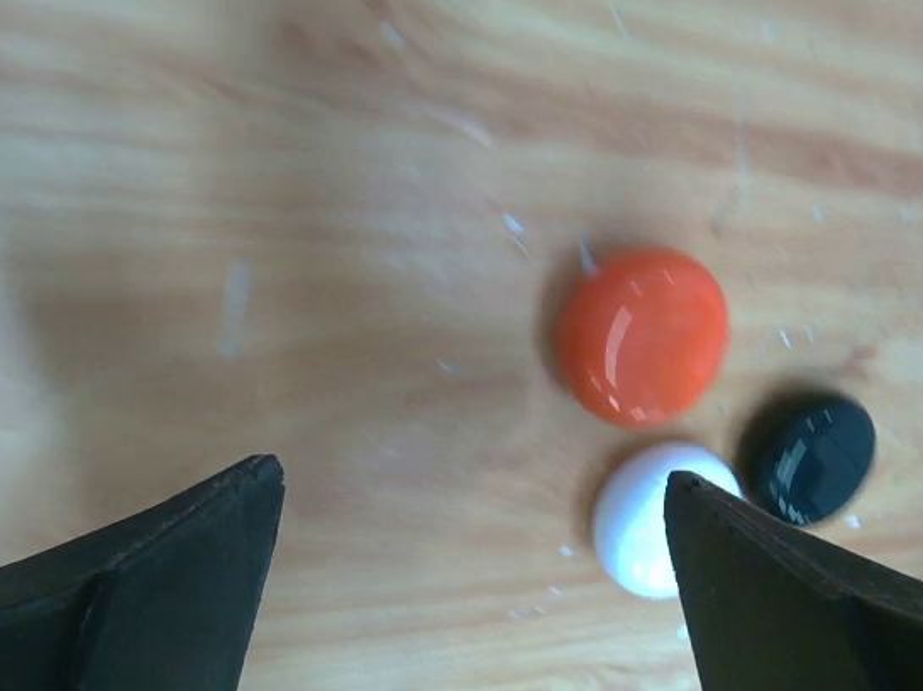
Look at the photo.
Q: I'm about to grab the orange-red puck. How wide is it?
A: Roughly 4.7cm
Q: What is the depth value of the orange-red puck?
A: Roughly 16.8cm
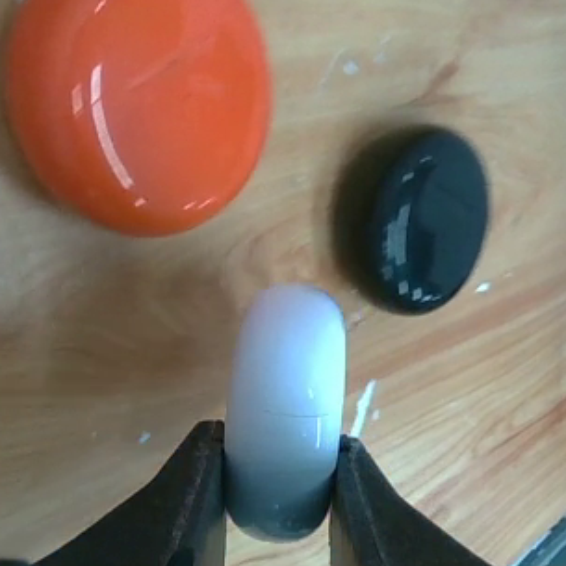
Q: I'm about to grab the white earbud. How wide is it?
A: Roughly 1.9cm
Q: What is the depth value of the white earbud?
A: Roughly 11.5cm
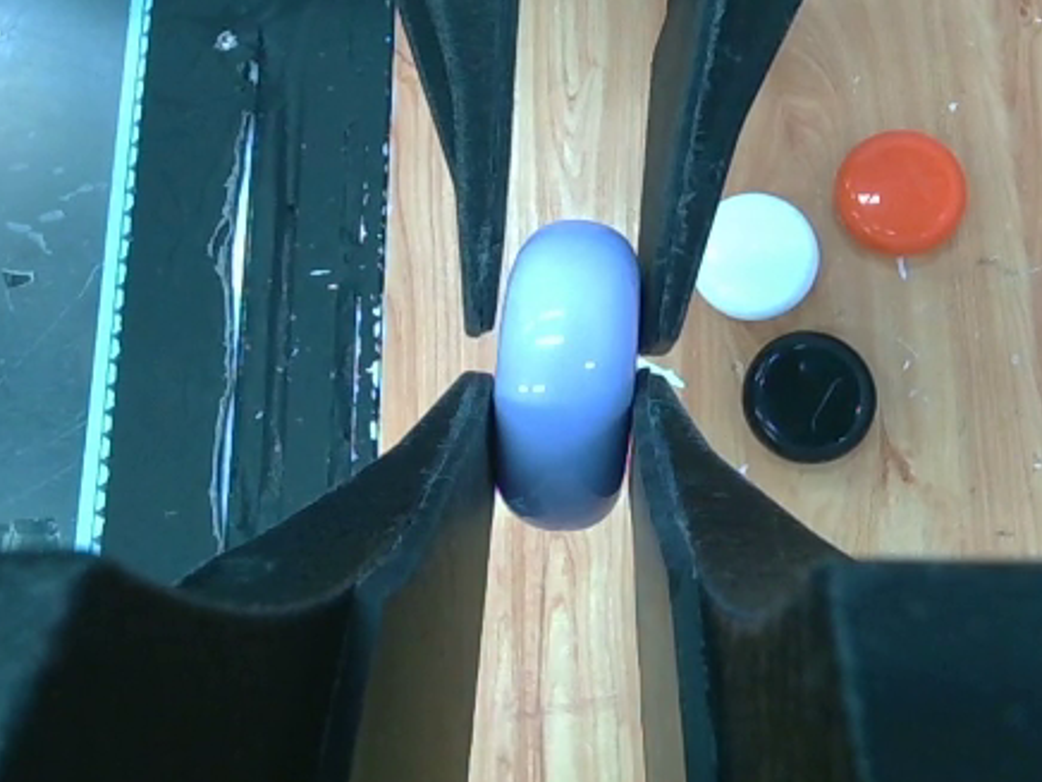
Q: I'm about to grab the glossy lavender egg-shaped plastic case. How wide is it?
A: Roughly 1.9cm
Q: What is the depth value of the glossy lavender egg-shaped plastic case?
A: Roughly 12.8cm
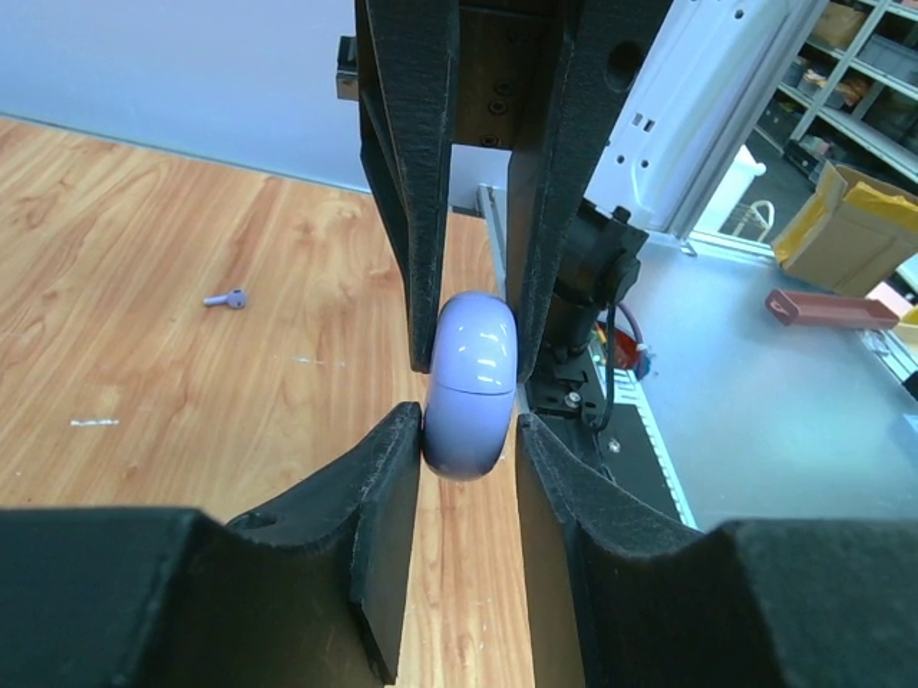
Q: What is the depth value of the glossy lavender egg-shaped plastic case?
A: Roughly 12.7cm
